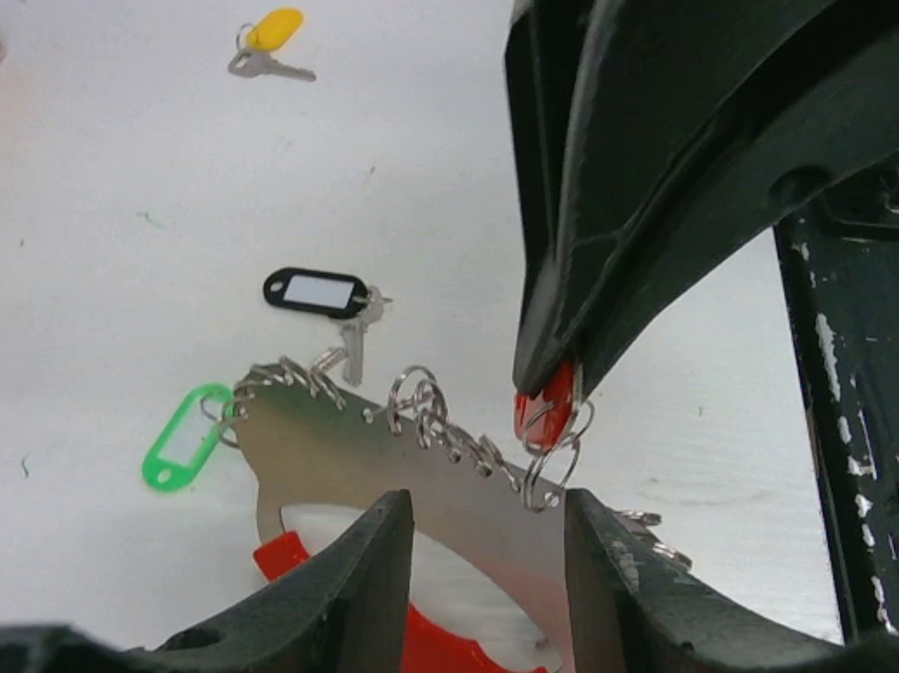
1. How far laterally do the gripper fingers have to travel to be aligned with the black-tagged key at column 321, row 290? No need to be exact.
Left by 7 cm.
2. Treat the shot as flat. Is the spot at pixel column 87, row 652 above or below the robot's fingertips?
Below.
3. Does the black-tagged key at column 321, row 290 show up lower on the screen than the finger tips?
No.
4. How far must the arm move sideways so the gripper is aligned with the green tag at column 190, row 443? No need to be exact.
Left by 12 cm.
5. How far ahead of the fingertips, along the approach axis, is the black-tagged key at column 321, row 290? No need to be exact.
Roughly 16 cm.
